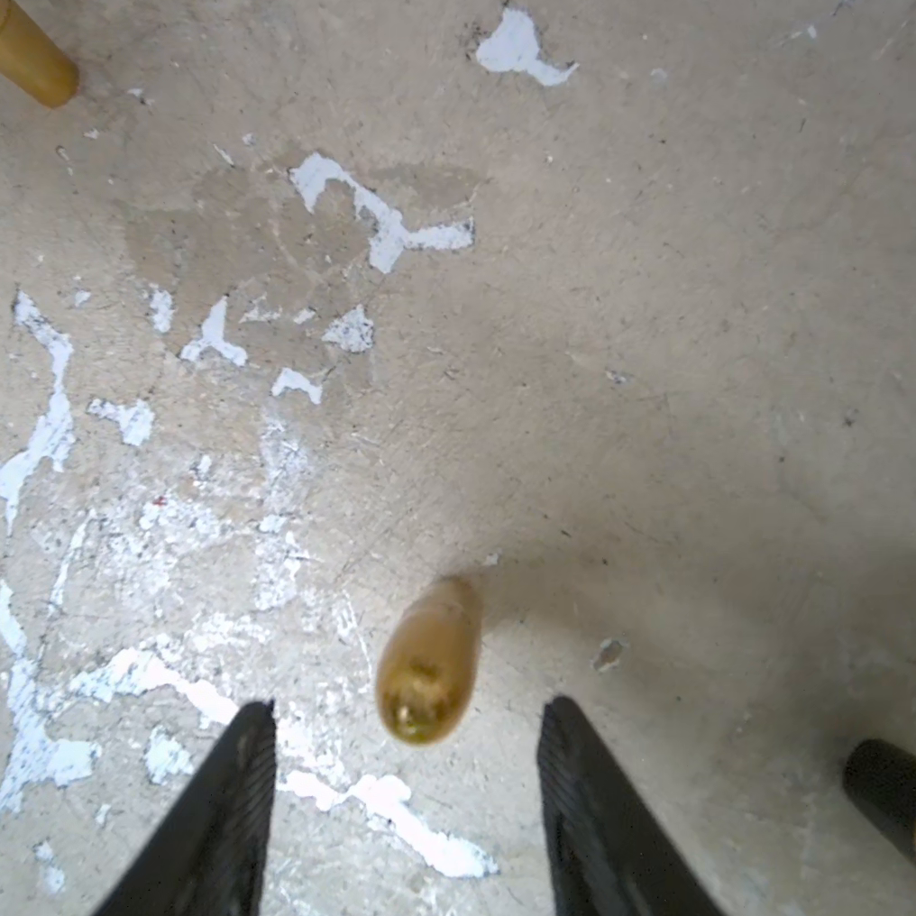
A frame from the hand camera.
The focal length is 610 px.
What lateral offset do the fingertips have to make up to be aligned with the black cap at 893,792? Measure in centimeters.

Right by 11 centimeters.

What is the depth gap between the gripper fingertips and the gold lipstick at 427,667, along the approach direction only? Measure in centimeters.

Around 1 centimeter.

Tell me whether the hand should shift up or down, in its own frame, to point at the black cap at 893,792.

Move the gripper down.

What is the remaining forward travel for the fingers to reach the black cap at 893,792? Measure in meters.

Around 0.02 meters.

